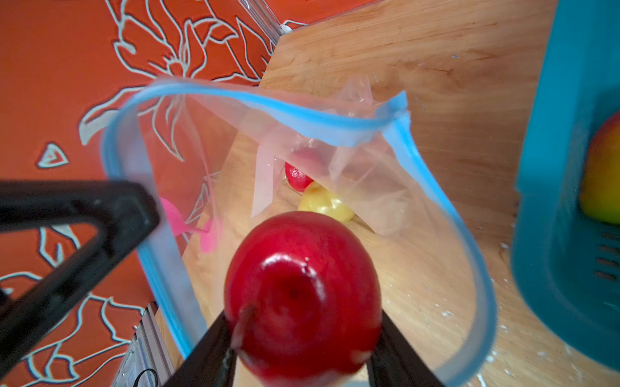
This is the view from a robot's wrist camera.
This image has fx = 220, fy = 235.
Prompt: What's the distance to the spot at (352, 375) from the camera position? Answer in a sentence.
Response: The spot at (352, 375) lies at roughly 0.068 m from the camera.

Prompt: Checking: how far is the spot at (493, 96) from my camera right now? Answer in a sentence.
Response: From where the picture was taken, the spot at (493, 96) is about 0.232 m away.

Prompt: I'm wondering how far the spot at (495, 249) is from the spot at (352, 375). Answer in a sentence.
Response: The real-world distance between the spot at (352, 375) and the spot at (495, 249) is approximately 0.198 m.

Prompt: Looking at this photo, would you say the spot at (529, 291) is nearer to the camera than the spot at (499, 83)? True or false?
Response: true

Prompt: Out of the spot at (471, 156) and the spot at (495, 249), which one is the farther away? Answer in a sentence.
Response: Comparing the spot at (471, 156) with the spot at (495, 249), the object at greater depth is the spot at (471, 156).

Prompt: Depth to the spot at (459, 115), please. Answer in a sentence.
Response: As far as I can tell, the spot at (459, 115) is 0.246 m from the camera.

